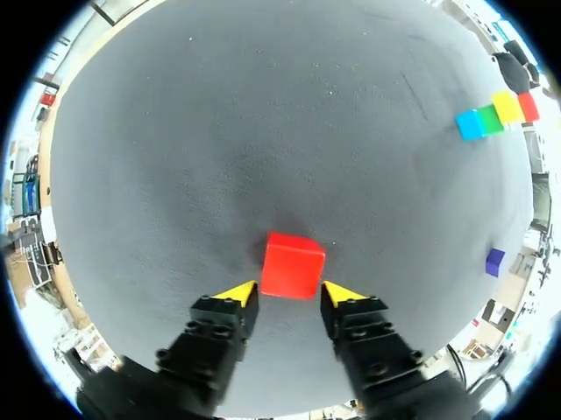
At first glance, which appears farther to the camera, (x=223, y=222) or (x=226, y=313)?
(x=223, y=222)

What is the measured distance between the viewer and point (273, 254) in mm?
90

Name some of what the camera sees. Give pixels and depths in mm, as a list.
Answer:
- loose red cube (293, 265): 91 mm

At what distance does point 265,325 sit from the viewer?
12.3 cm

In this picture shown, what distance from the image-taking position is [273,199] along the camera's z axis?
0.114 m

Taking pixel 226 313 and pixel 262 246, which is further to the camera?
pixel 262 246

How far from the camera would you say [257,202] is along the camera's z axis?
0.371 feet

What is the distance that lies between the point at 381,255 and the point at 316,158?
3.37 inches

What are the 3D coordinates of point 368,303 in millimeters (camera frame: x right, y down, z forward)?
(38, 43, 75)

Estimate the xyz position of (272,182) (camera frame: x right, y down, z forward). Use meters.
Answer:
(-0.010, -0.019, 0.112)

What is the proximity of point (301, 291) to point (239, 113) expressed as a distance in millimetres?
116

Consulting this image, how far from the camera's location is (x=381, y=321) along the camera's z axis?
65mm

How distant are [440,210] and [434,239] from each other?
0.088 ft

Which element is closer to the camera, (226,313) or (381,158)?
(226,313)

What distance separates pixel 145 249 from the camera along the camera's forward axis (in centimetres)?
10.9

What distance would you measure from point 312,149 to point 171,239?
11.4 cm

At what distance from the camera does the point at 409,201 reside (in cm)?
12.1

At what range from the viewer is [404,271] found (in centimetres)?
12.7
